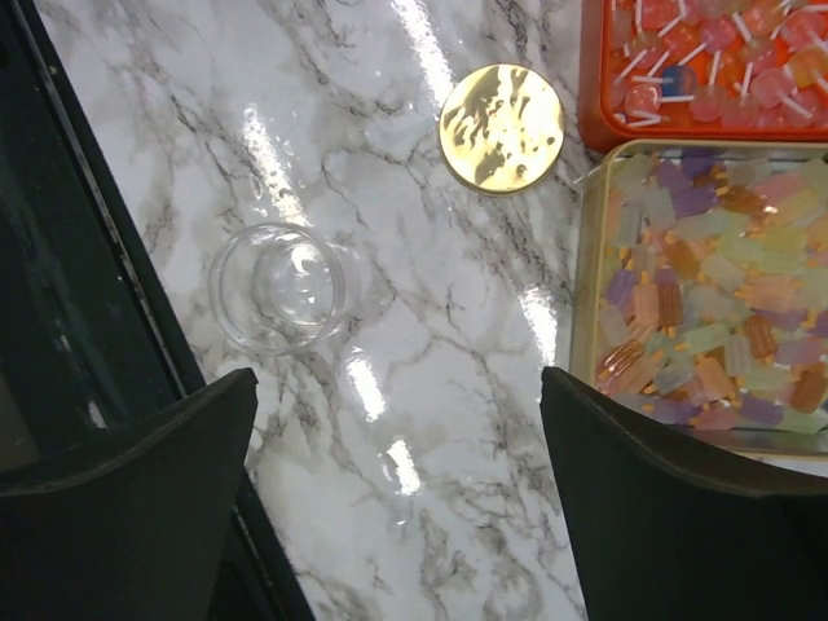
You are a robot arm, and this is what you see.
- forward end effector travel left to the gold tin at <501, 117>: 9.1 in
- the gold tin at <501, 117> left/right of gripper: Right
